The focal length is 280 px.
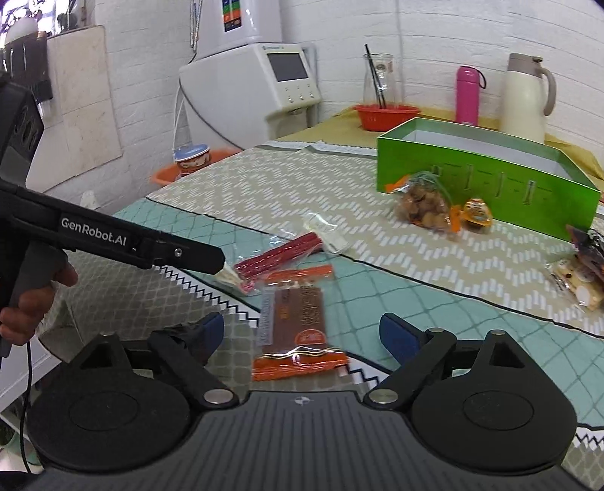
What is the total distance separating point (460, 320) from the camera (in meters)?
0.163

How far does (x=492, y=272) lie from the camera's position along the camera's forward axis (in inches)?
7.67

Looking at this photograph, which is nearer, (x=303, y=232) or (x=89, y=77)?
(x=303, y=232)

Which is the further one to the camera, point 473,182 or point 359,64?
point 359,64

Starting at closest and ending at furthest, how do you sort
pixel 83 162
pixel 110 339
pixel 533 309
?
pixel 110 339, pixel 533 309, pixel 83 162

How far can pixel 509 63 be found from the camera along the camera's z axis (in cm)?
42.9

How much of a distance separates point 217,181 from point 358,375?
0.375m

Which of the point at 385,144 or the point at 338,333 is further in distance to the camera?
the point at 385,144

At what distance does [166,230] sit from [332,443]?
0.317 m

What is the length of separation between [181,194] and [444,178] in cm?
36.5

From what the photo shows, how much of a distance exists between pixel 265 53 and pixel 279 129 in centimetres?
24.4

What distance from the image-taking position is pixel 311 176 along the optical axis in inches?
15.62

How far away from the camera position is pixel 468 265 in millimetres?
206

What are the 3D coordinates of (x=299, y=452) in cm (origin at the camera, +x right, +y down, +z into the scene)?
(-0.1, 3.7, 4.1)

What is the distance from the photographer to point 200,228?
11.81 inches

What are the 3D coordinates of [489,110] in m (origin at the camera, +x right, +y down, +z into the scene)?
(0.507, -0.371, 0.581)

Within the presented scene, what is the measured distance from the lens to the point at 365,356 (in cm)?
15.2

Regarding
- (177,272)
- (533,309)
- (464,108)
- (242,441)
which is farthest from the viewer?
(464,108)

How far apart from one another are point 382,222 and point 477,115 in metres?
0.562

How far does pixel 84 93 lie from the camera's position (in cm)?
61.9

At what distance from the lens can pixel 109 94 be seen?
0.699 meters

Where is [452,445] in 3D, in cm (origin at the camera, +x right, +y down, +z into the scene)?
(2.8, 3.7, 3.7)

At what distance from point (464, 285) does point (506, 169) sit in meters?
0.145
